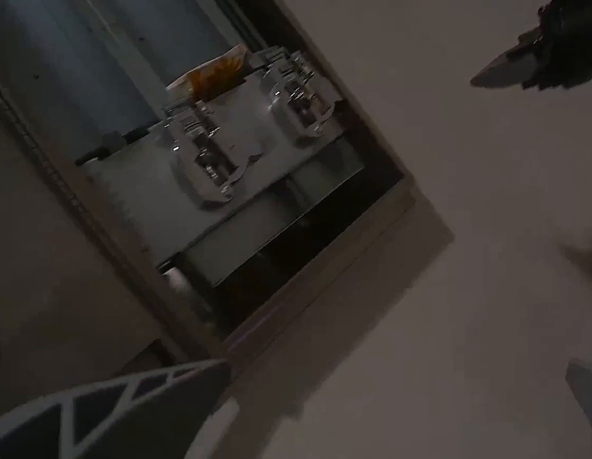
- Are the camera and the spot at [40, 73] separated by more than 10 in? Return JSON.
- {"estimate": true}
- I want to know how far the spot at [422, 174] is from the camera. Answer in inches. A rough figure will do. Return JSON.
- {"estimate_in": 25}
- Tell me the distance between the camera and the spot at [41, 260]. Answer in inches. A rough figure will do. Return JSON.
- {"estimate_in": 15}
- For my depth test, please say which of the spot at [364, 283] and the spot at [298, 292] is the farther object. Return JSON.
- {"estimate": "spot at [364, 283]"}
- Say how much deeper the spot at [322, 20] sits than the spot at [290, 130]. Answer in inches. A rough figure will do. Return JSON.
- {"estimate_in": 4}
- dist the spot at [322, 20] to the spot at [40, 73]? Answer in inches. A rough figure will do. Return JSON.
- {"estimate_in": 13}
